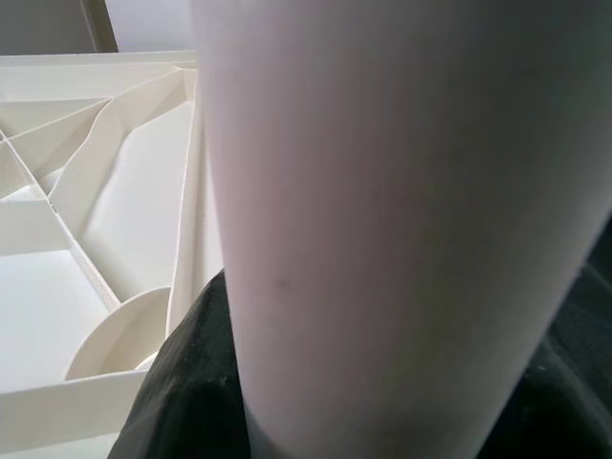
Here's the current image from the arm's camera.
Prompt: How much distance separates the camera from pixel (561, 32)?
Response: ~3.8 centimeters

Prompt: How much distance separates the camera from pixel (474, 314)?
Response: ~5.3 centimeters

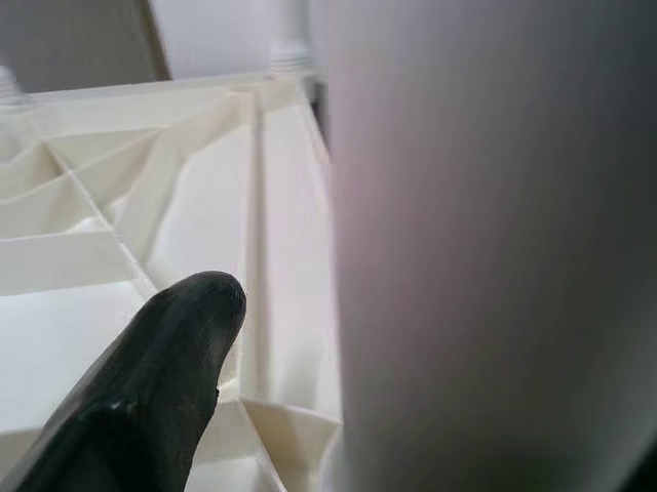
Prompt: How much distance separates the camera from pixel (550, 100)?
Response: ~8.6 centimeters

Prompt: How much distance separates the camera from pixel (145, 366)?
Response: ~6.1 centimeters

